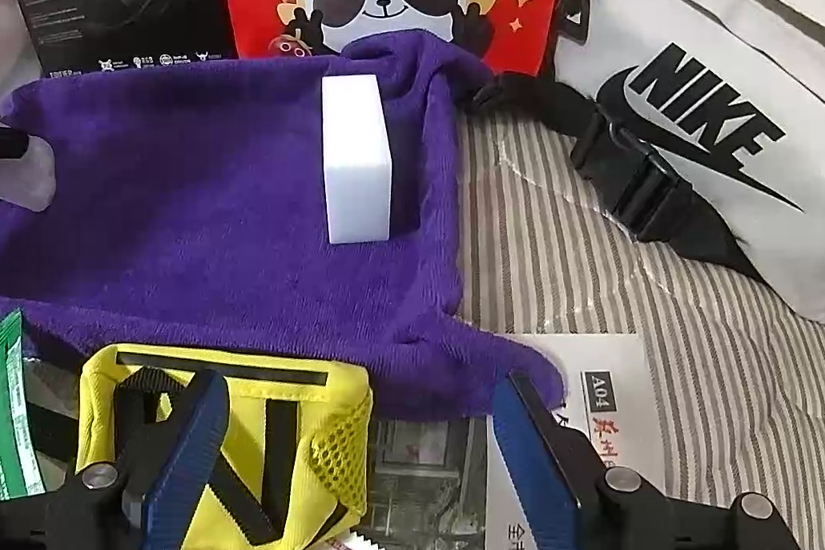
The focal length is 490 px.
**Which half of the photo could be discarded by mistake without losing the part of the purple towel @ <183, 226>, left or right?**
Right

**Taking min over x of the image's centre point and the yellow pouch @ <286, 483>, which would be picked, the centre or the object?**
The object

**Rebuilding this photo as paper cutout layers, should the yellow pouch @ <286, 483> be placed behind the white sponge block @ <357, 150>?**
No

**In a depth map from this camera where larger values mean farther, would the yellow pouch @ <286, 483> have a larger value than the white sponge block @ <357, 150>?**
No

